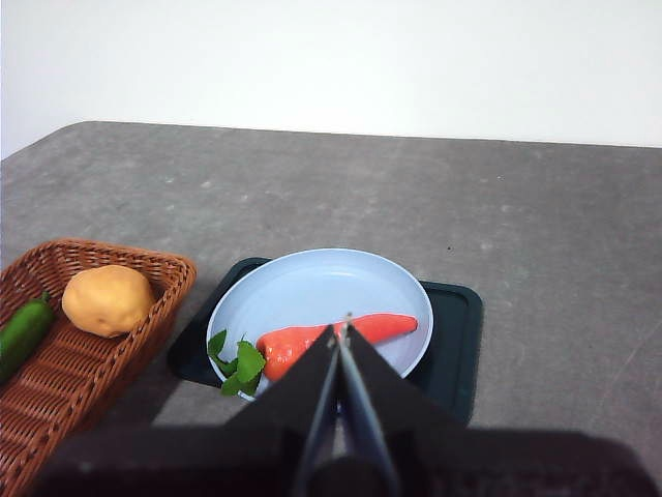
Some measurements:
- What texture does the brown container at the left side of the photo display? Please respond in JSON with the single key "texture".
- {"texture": "woven"}
- Estimate the distance between the camera and the spot at (321, 412). I need it in inches. Answer in JSON.
- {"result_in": 3.6}
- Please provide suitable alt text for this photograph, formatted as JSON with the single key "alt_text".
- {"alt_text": "A reddish-orange, carrot-shaped item with green leaves lies on a pale blue plate set on a dark tray, beside a brown woven basket holding a rounded yellow-orange item and a long green item, all on a grey surface."}
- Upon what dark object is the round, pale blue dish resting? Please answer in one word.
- Tray
- Which is further off, the spot at (396, 142) or the green vegetable at (21, 331)? Answer in JSON.
- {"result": "spot at (396, 142)"}
- Need the farther of the spot at (230, 62) and the spot at (538, 378) from the camera. Answer in JSON.
- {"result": "spot at (230, 62)"}
